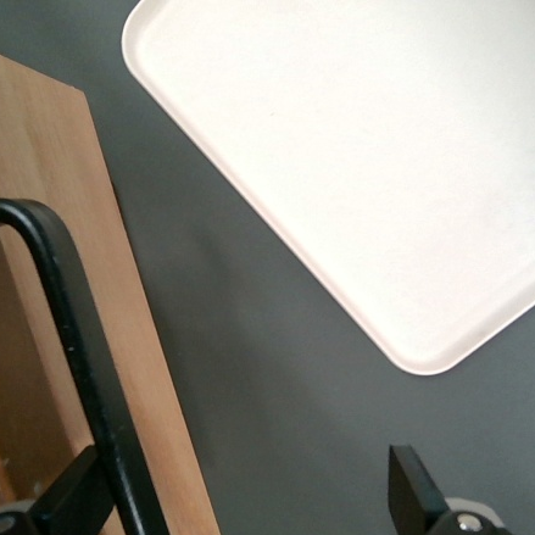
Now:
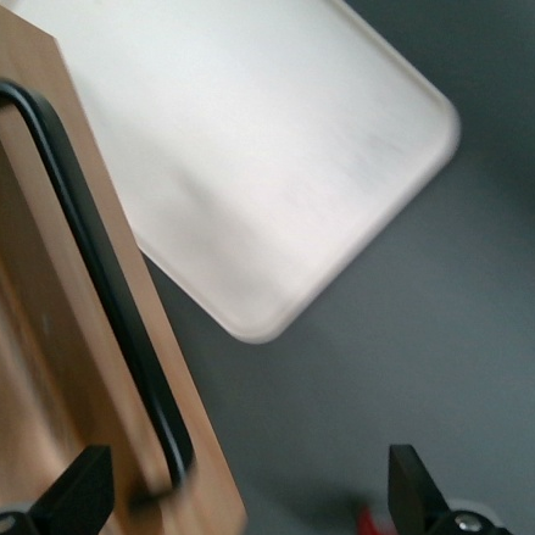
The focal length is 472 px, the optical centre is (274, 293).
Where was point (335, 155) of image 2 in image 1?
out of view
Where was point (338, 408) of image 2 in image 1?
[510, 458]
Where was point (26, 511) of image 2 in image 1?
on the gripper
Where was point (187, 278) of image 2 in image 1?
[354, 299]
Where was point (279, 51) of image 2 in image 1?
[501, 54]
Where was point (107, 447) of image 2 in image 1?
on the gripper
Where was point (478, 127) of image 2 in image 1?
out of view
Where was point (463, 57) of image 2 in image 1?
out of view
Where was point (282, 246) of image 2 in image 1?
[471, 273]
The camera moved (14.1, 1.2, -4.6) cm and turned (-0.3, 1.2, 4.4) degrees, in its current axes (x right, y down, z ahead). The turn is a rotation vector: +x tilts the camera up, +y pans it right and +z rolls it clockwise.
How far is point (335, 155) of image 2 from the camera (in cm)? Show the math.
Match in image 1: out of view, so can't triangulate
Depth by eye ≈ 40.0 cm
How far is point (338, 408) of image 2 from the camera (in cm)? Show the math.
Match in image 1: (510, 458)
Lens distortion: small
Corrected for the turn = (510, 458) rotated by (0.3, -1.2, -4.4) degrees = (509, 436)
Disparity in x = 509 − 338 = 171 px
Pixels from centre = 509 − 274 = 235 px
Depth = (focal length × move right − pixels from centre × move ahead) / disparity = (472 × 14.1 − 235 × (-4.6)) / 171 = (6655.2 − (-1081)) / 171 = 7736.2 / 171 = 45.2 cm
